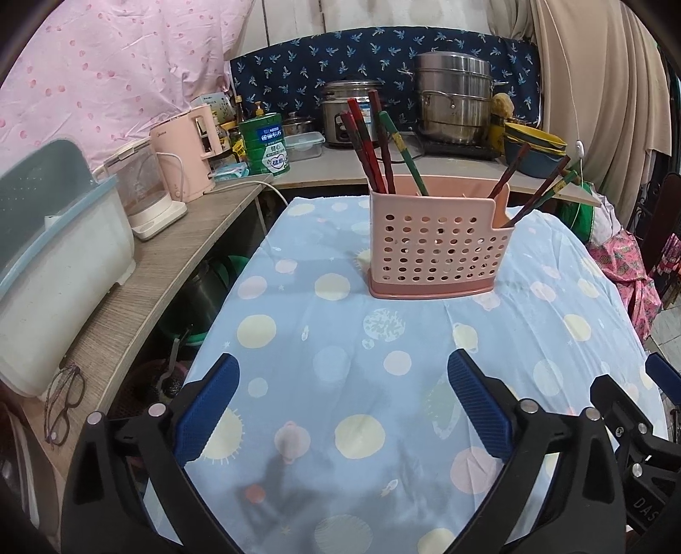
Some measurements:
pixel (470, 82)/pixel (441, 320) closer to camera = pixel (441, 320)
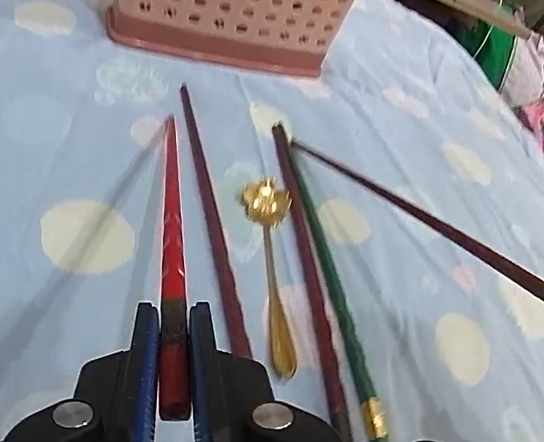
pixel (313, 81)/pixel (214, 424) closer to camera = pixel (214, 424)
